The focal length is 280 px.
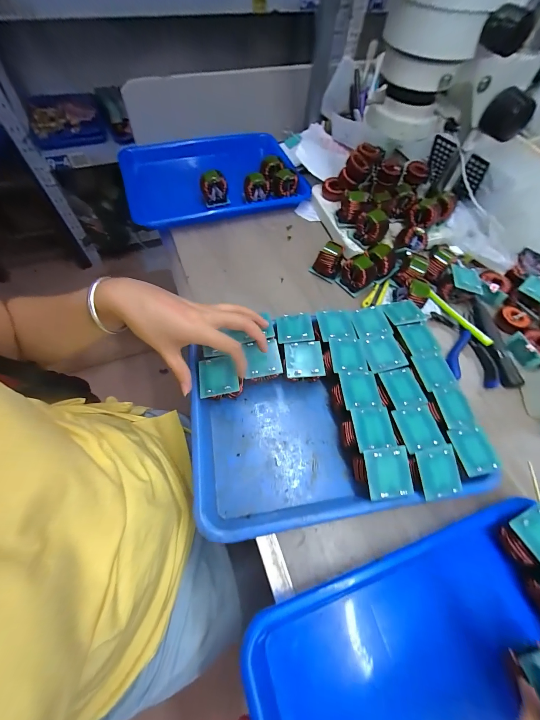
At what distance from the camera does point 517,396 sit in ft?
1.27

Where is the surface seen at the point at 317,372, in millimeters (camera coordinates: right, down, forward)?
(55, 14, 329)

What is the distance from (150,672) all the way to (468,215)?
2.659 feet

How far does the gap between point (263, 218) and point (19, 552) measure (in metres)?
0.55

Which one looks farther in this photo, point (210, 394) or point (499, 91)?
point (499, 91)

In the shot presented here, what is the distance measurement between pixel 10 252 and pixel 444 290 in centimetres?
172.3

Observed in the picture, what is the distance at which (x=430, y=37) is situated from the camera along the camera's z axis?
0.987ft

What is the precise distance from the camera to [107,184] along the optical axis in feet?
4.22

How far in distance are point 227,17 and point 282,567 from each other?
147.7 centimetres

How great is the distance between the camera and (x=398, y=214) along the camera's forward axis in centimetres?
50.1

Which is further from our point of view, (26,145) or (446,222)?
(26,145)

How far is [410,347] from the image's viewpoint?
14.08 inches

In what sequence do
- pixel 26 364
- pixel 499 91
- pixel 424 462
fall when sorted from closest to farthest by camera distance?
1. pixel 424 462
2. pixel 26 364
3. pixel 499 91

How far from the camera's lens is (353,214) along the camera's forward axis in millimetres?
469

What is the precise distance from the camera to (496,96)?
388 millimetres

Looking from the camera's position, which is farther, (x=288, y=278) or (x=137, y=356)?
(x=137, y=356)

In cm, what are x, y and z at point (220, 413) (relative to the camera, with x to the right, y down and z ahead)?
(-6.0, 6.5, 34.5)

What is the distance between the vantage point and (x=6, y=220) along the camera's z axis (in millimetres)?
1200

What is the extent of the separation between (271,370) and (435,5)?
402 millimetres

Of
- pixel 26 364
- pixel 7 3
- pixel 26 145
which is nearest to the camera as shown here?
pixel 26 364

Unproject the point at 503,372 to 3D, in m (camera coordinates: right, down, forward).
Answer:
(0.330, 0.017, 0.398)

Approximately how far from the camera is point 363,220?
455 mm

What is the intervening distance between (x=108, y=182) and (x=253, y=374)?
4.755 ft
